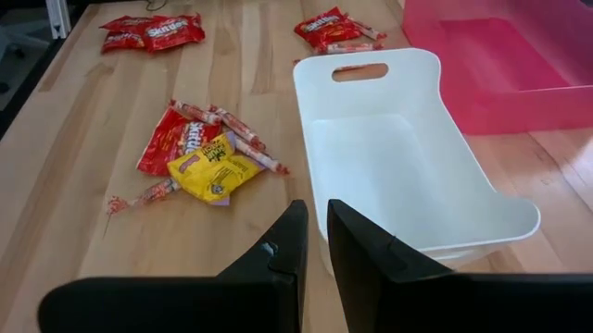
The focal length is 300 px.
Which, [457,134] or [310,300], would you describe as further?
[457,134]

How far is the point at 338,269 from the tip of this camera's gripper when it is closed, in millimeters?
23

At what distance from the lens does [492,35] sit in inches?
17.35

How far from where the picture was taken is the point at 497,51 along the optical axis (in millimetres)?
418

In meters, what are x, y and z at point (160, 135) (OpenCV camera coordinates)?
(-0.145, -0.033, 0.324)

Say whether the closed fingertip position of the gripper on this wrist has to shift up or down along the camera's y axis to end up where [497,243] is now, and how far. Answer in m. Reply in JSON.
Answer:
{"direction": "down", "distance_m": 0.027}

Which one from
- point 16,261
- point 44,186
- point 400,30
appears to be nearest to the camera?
point 16,261

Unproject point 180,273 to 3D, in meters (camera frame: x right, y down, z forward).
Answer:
(-0.095, 0.089, 0.247)

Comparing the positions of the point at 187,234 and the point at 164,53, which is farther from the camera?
the point at 164,53

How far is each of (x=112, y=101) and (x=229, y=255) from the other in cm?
26.4

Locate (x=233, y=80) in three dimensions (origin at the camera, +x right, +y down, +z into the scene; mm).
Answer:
(-81, -111, 394)

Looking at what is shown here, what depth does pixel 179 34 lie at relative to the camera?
439 millimetres

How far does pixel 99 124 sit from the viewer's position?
351mm

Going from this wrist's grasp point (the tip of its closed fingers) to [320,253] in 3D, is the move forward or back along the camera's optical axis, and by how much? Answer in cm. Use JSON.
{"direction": "forward", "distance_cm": 14.2}

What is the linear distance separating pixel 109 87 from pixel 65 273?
0.246 meters

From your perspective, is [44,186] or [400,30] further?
[400,30]

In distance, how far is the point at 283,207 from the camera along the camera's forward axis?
0.281 metres

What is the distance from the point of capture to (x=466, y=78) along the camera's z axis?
0.298m

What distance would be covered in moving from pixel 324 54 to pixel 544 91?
255 millimetres

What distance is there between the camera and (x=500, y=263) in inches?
9.63

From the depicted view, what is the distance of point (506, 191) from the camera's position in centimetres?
28.5

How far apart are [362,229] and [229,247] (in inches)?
7.95

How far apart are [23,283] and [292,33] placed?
426mm

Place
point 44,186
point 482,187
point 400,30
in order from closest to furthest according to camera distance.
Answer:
1. point 482,187
2. point 44,186
3. point 400,30

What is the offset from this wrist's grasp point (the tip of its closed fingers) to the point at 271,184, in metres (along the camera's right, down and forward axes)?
(-0.033, 0.000, 0.187)

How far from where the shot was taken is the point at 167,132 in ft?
1.069

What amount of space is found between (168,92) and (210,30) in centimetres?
15.0
